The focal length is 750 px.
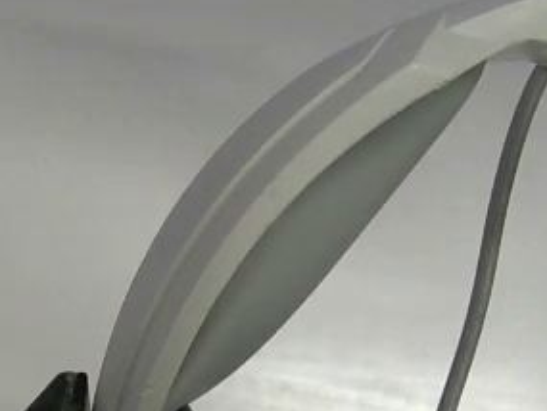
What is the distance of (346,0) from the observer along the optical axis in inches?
20.14

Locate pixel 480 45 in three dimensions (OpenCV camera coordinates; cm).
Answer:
(2.9, -2.2, 11.7)

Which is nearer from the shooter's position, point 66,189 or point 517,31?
point 517,31

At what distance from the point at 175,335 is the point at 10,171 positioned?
34.3 cm

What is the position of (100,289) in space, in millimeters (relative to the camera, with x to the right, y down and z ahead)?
(-94, 45, 399)

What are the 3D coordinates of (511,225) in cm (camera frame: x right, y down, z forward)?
(13.6, 1.4, 46.8)

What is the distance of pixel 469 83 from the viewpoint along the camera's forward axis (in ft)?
0.41

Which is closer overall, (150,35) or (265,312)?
(265,312)

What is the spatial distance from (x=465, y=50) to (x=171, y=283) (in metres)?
0.05

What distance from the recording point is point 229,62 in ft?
1.56

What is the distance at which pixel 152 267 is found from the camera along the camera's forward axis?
0.377ft

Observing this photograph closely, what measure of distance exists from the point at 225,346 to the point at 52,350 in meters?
0.29

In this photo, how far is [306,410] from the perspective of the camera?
39.6cm

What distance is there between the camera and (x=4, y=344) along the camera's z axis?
0.38 m

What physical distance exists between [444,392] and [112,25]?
0.952 feet

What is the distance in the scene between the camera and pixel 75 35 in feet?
1.51

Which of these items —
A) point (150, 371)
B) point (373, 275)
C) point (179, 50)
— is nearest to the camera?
point (150, 371)

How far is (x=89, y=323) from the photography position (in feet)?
1.28

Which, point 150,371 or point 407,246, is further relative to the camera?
point 407,246

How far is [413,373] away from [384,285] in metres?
0.05

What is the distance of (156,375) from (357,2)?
44.2cm

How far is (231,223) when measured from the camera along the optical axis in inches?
4.20

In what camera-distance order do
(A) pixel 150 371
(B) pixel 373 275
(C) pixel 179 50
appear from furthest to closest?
(C) pixel 179 50 > (B) pixel 373 275 > (A) pixel 150 371
